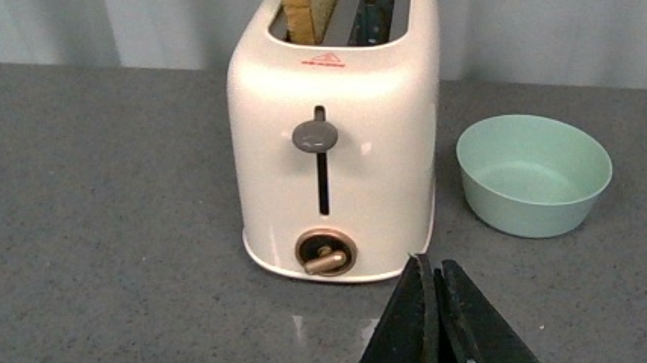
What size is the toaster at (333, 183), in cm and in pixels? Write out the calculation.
Real span ≈ 17.6 cm
Endpoints: (333, 12), (333, 280)
Span in the image = 280 - 12 = 268 px
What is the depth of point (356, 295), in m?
0.410
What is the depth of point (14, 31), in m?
0.672
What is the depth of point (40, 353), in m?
0.368
